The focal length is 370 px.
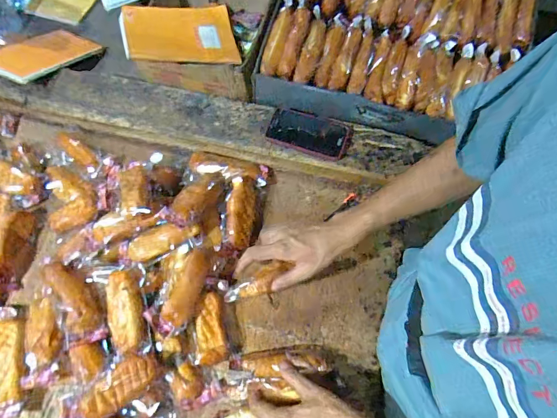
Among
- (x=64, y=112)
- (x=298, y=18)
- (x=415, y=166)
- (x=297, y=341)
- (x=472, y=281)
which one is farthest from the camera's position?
(x=64, y=112)

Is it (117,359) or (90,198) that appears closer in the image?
(117,359)

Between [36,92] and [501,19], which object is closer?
[501,19]

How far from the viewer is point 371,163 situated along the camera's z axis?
677 millimetres

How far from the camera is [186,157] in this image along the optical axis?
2.467 feet

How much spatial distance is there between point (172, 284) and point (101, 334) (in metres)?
0.126

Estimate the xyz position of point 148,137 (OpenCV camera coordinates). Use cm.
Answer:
(-26.6, -14.7, 75.7)

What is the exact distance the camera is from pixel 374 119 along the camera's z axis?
678 mm

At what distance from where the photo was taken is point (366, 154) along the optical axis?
2.232 feet

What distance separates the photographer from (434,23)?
67.5cm

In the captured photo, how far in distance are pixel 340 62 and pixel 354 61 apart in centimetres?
2.5

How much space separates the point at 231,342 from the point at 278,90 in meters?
0.443

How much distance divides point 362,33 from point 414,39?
0.096 meters

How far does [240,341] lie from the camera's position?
1.986 ft

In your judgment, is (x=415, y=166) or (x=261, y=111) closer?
(x=415, y=166)

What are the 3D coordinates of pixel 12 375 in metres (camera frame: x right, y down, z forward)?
(-0.412, 0.257, 0.573)

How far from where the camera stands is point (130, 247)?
636 millimetres

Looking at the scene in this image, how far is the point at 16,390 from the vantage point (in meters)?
0.565

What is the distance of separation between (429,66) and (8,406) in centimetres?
87.6

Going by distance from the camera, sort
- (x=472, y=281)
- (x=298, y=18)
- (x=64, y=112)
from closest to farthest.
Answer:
(x=472, y=281), (x=298, y=18), (x=64, y=112)

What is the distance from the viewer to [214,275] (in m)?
0.627

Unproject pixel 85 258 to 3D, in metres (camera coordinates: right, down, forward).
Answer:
(-0.329, 0.083, 0.630)

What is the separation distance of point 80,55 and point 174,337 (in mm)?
671
